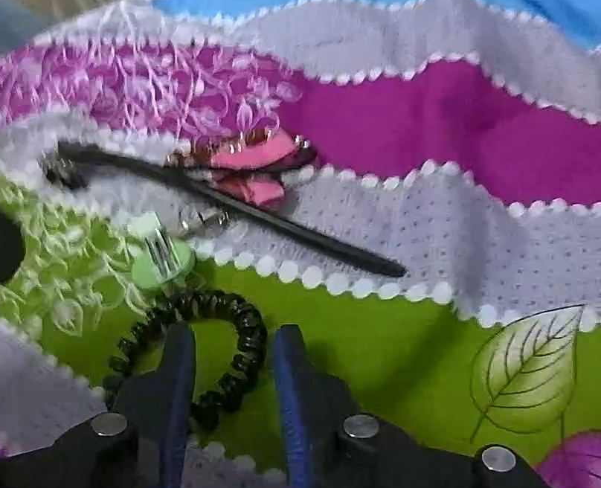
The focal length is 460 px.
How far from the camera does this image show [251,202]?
16.8 centimetres

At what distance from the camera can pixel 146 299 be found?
0.515ft

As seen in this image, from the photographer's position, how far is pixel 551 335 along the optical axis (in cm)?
12.5

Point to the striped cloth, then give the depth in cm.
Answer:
[493,141], 17.1 cm

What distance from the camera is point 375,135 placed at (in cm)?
18.3

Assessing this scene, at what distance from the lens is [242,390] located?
0.12 meters

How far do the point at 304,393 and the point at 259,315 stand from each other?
0.05m

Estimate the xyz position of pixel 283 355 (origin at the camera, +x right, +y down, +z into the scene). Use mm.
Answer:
(-4, 27, 110)

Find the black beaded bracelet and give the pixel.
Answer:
(225, 312)

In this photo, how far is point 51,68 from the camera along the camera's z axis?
0.810 ft

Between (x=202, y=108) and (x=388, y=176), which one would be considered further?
(x=202, y=108)

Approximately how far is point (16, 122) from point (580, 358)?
0.956ft

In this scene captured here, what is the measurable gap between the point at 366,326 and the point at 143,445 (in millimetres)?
80

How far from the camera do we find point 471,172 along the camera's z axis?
16.0cm

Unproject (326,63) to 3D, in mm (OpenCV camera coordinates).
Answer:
(15, -89, 216)

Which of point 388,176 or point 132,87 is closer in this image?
point 388,176

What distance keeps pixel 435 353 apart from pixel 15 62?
0.965 ft

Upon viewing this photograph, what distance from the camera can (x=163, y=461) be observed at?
69mm

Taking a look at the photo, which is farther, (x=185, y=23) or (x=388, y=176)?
(x=185, y=23)
